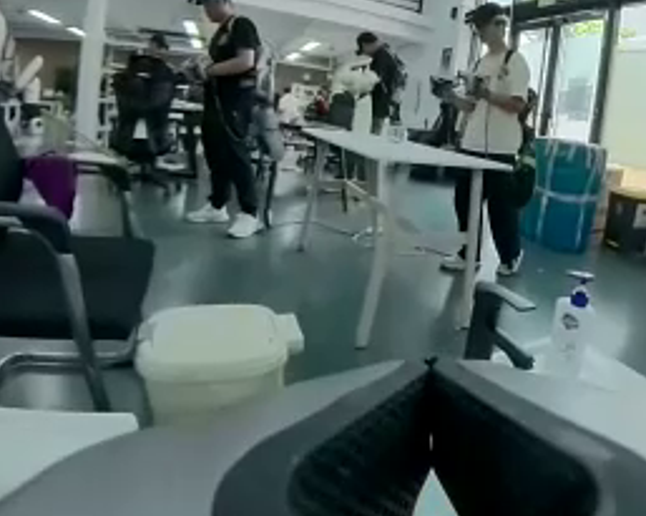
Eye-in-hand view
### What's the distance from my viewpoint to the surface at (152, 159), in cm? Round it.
296 cm.

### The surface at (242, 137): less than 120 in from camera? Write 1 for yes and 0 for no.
1

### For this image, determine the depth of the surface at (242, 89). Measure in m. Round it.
2.14 m.

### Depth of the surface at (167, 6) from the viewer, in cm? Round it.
482 cm.

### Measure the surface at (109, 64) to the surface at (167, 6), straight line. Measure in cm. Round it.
120 cm.

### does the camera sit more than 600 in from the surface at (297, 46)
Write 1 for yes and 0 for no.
0

